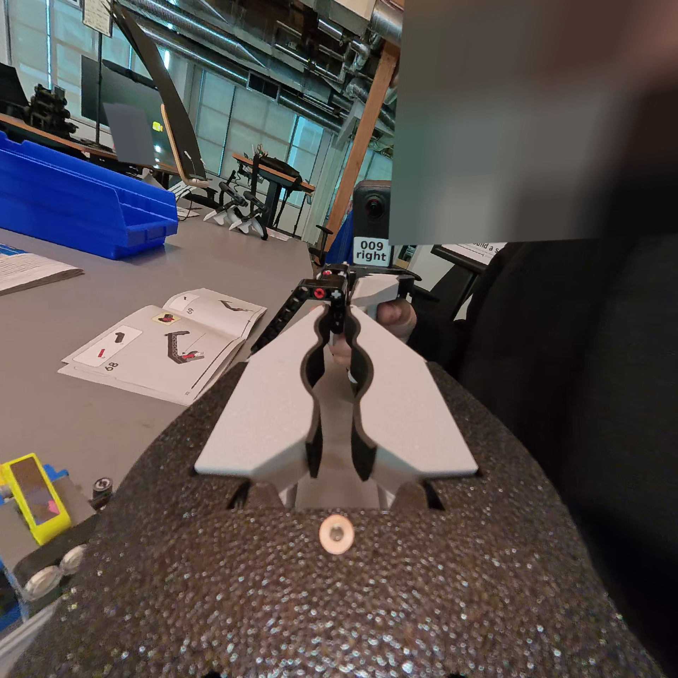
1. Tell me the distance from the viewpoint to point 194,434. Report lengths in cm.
approx. 7 cm
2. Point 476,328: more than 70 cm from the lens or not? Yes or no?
no
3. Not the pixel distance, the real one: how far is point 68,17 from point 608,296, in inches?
approx. 316 in
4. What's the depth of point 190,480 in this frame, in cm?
approx. 6 cm
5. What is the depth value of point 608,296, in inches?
approx. 8 in
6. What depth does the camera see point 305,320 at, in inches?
approx. 5 in
